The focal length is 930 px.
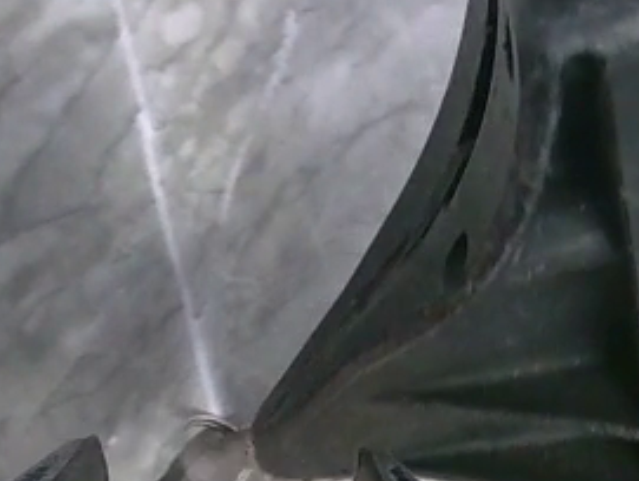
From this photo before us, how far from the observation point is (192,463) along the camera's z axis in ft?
0.633

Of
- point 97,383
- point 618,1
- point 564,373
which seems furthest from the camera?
point 97,383

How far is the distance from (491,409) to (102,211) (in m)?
0.082

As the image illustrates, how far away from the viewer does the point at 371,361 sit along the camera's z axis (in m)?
0.151

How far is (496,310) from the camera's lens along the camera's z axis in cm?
13.9

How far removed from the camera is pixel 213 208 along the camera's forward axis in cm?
19.2

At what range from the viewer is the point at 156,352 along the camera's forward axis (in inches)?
7.34

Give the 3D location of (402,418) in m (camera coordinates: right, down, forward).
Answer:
(0.015, 0.032, 0.166)

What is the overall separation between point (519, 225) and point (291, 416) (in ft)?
0.239

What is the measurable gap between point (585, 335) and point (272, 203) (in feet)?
0.254

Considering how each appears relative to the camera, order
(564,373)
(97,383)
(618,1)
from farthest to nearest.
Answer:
(97,383) > (564,373) > (618,1)

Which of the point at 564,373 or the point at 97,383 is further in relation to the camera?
the point at 97,383

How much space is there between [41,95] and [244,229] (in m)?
0.050

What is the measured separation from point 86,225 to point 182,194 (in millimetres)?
22

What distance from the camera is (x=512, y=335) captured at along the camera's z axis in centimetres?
14.8

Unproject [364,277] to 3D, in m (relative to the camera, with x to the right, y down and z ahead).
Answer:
(0.007, 0.007, 0.161)

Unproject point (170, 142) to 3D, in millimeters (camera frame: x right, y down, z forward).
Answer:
(-30, -19, 185)

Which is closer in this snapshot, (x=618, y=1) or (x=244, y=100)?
(x=618, y=1)

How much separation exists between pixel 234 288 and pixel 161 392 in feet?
0.089

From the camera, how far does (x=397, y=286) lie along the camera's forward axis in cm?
14.6

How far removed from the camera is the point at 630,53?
0.092 m

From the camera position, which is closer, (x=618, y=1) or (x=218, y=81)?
(x=618, y=1)

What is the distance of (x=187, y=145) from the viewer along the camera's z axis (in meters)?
0.187
